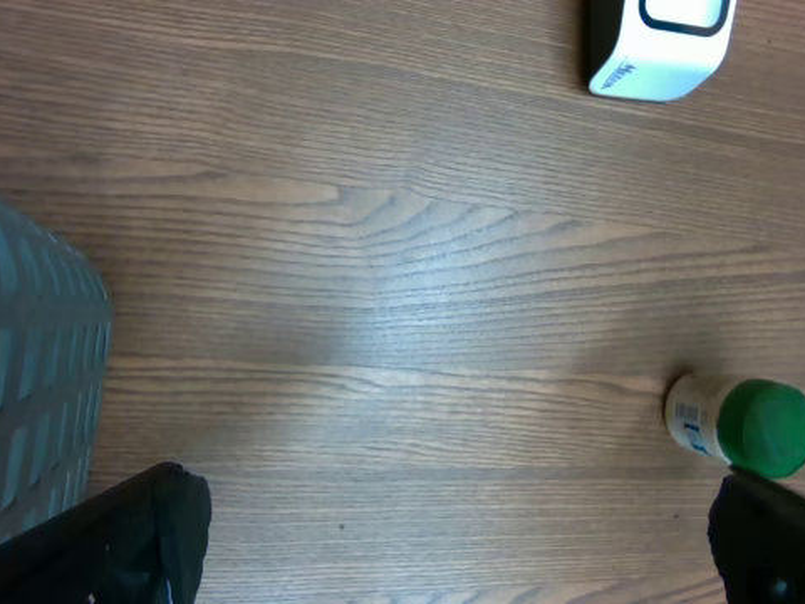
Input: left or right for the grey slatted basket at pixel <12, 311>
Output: Relative to the gripper, the grey slatted basket at pixel <12, 311> is on the left.
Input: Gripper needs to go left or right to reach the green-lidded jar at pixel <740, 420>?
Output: To reach the green-lidded jar at pixel <740, 420>, the hand has to go right.
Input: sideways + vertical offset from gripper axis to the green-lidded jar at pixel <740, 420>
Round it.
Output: The alignment correction needed for the green-lidded jar at pixel <740, 420> in the gripper frame is 0.18 metres right and 0.15 metres down.
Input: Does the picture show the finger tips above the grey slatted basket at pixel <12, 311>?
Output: No.
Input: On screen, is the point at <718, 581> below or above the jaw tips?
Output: The point at <718, 581> appears below the jaw tips in the photo.
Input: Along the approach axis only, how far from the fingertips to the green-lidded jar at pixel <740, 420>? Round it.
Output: The green-lidded jar at pixel <740, 420> lies ahead of the gripper tips, along the gripper axis, by 0.21 metres.
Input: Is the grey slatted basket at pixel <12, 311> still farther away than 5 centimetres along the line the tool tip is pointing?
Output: Yes.
